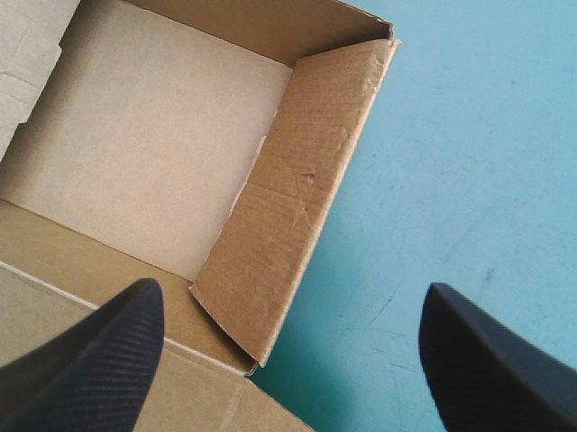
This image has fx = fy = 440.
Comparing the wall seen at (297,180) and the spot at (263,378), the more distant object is the spot at (263,378).
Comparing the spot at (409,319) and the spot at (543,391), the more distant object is the spot at (409,319).
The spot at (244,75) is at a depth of 34 cm.
